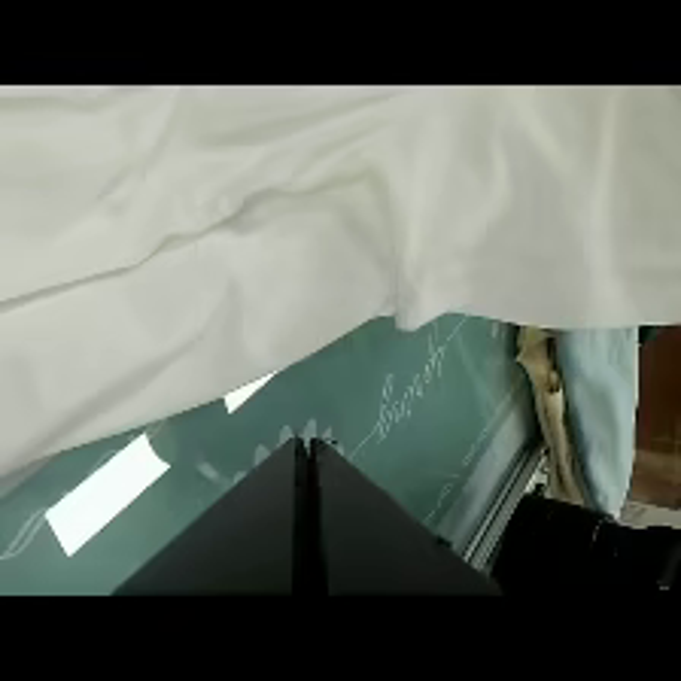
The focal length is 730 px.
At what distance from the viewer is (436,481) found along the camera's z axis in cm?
54.3

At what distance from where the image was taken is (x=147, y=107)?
292mm

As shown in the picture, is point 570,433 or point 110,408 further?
point 570,433

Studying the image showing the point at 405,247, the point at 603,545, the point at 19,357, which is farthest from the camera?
the point at 603,545

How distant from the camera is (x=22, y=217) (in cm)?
25.6

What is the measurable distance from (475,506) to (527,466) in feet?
0.324

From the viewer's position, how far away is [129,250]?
0.295m

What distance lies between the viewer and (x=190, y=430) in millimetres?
334

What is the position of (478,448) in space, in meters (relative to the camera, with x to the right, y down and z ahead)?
(0.132, 0.079, 0.596)

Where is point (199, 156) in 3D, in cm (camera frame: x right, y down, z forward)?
(-5.1, -8.5, 31.8)

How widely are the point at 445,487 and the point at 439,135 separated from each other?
261mm

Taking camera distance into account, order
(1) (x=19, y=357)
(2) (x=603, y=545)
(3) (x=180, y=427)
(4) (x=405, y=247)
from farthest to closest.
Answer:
1. (2) (x=603, y=545)
2. (4) (x=405, y=247)
3. (3) (x=180, y=427)
4. (1) (x=19, y=357)

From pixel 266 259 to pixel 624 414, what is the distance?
1.524 ft

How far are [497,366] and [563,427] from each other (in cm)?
10.9

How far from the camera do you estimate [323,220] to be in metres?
0.393

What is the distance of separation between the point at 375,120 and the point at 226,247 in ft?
0.455

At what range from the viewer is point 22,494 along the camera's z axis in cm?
27.1

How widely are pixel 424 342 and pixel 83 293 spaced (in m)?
0.274

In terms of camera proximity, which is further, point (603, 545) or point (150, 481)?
point (603, 545)

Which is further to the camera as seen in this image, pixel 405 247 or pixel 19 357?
pixel 405 247

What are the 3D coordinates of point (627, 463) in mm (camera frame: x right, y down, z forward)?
(307, 110, 722)

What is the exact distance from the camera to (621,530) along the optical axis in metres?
0.586

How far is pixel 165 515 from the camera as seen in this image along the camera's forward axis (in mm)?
329
